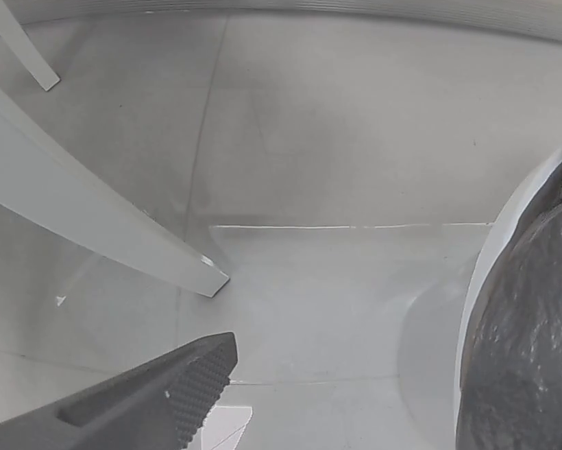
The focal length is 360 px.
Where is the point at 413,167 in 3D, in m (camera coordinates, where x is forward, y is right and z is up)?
(0.372, 0.146, 0.063)

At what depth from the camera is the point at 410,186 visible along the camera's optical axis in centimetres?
36.6

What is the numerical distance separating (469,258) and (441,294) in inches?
1.97

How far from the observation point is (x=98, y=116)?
1.433 ft

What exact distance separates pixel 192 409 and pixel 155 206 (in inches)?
12.75

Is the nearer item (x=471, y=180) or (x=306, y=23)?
(x=471, y=180)

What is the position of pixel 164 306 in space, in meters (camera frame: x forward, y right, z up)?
(0.352, -0.113, -0.079)

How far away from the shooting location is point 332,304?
0.336 m

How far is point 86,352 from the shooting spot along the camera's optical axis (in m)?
0.345

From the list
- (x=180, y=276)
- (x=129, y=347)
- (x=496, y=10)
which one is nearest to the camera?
(x=180, y=276)

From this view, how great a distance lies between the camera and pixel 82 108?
44.4 centimetres

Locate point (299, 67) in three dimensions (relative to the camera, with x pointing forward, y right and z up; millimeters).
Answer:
(433, 17, 200)

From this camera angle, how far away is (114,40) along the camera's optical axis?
1.580 feet

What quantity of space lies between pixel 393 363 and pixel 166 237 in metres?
0.224

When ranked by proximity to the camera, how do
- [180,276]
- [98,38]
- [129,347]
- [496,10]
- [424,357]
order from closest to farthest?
1. [180,276]
2. [424,357]
3. [129,347]
4. [496,10]
5. [98,38]

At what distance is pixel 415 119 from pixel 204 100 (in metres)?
0.260

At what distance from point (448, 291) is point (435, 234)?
0.060 meters

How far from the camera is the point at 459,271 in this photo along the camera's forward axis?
1.085 feet

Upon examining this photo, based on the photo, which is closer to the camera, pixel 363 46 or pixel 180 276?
pixel 180 276

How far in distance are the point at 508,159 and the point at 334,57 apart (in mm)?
264

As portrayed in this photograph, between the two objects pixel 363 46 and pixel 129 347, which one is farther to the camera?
pixel 363 46

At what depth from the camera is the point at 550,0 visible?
300 mm

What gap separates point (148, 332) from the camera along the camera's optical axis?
346 millimetres
